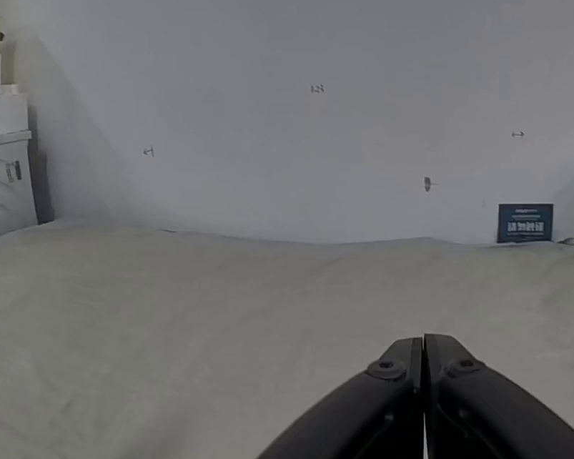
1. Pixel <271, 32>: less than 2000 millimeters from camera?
yep
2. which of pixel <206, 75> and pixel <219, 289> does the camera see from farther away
pixel <206, 75>
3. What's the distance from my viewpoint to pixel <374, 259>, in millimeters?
1078
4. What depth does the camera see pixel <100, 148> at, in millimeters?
1540
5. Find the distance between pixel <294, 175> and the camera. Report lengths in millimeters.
1292
